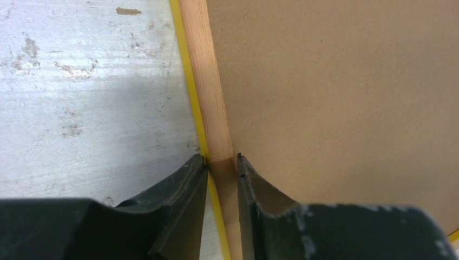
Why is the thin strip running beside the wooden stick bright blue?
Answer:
It isn't blue; it's yellow.
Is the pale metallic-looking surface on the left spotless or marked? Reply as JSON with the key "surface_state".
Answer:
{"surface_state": "marked"}
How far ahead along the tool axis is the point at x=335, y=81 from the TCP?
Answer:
About 0.066 metres
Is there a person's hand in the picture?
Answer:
No, no hand is visible.
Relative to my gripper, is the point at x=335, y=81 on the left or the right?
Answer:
Right
